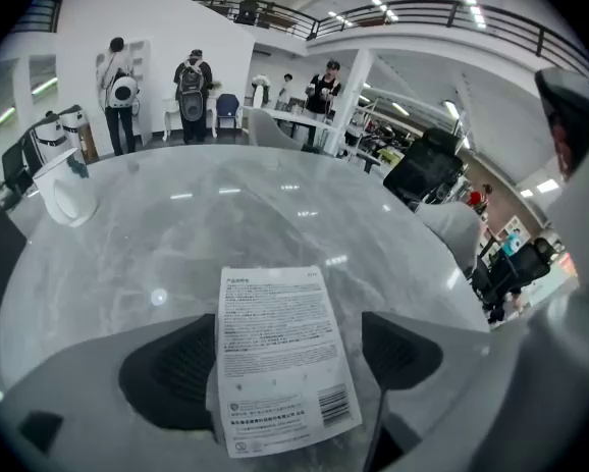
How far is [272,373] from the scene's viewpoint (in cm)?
9.3

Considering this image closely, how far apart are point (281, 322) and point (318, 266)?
7.5 centimetres

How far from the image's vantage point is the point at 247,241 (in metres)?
0.17

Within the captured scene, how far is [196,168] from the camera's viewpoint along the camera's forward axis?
0.832 feet

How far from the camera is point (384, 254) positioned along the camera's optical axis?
0.714 ft

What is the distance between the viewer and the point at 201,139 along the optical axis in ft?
7.36

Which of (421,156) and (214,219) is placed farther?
(421,156)

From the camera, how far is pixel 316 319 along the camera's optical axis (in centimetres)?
13.1

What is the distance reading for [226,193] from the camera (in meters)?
0.22

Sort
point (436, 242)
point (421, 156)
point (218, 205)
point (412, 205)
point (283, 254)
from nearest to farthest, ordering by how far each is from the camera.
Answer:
point (283, 254)
point (218, 205)
point (436, 242)
point (412, 205)
point (421, 156)

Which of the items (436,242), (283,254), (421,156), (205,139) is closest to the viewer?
(283,254)

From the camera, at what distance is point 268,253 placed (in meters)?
0.17

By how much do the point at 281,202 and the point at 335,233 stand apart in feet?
0.32

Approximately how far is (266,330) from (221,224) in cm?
13.2

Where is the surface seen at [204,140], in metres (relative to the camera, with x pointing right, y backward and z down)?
(-1.640, -2.323, -1.767)

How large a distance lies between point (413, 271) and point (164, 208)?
0.38 meters

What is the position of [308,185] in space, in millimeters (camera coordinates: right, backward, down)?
(28, -301, -103)

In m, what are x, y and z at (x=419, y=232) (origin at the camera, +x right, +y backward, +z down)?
(0.292, -0.303, -0.009)

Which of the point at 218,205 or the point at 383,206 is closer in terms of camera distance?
the point at 218,205

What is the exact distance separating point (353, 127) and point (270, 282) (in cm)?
365.1

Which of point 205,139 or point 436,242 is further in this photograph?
point 205,139

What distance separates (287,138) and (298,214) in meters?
0.88

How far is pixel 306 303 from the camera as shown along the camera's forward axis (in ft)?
0.46
